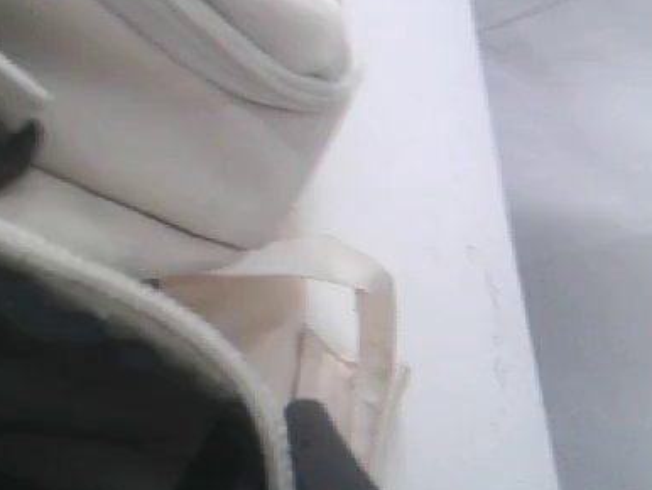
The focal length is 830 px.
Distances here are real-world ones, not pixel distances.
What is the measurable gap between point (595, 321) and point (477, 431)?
14.6cm

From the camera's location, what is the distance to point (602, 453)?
56.9cm

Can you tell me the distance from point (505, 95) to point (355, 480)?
1.714ft

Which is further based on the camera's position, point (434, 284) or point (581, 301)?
point (581, 301)

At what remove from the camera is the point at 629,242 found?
1.757 ft

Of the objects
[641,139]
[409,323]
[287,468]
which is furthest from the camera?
[641,139]

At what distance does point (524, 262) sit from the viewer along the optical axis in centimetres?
58.6

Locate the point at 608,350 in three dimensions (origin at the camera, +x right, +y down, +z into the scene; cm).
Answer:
(18.1, 6.8, 55.5)

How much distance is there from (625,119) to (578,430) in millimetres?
207

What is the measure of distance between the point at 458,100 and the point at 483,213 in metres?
0.069

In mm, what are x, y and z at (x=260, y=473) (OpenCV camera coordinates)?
(-7, 26, 95)

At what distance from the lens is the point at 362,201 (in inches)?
16.98

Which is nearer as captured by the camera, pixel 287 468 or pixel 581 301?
pixel 287 468

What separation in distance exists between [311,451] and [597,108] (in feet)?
1.604

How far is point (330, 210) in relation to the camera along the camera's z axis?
414 millimetres

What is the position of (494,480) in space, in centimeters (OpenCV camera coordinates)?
(9.0, 12.7, 45.9)

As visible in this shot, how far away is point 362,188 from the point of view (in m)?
0.433

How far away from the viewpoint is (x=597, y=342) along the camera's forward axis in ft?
1.836

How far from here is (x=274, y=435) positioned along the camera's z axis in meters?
0.103

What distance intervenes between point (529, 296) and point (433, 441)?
7.34 inches

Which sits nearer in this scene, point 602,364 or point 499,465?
point 499,465

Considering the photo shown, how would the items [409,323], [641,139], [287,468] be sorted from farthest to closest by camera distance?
[641,139]
[409,323]
[287,468]

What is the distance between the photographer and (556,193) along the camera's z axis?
1.853 feet
